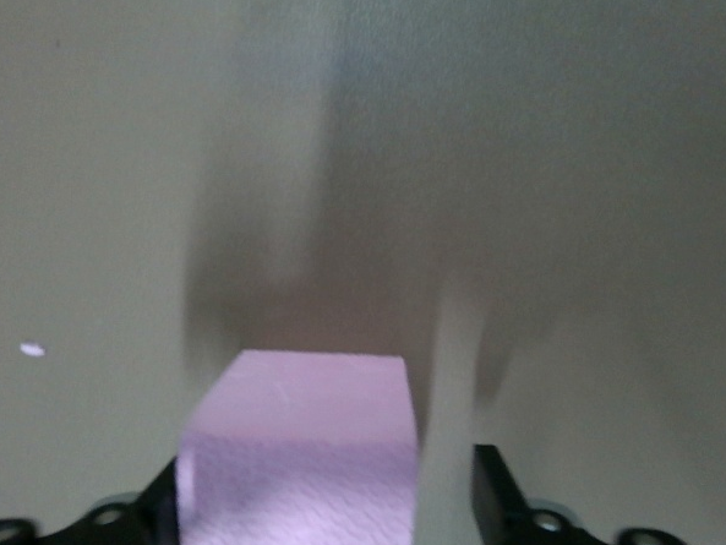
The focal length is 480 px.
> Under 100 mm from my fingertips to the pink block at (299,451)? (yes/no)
Yes
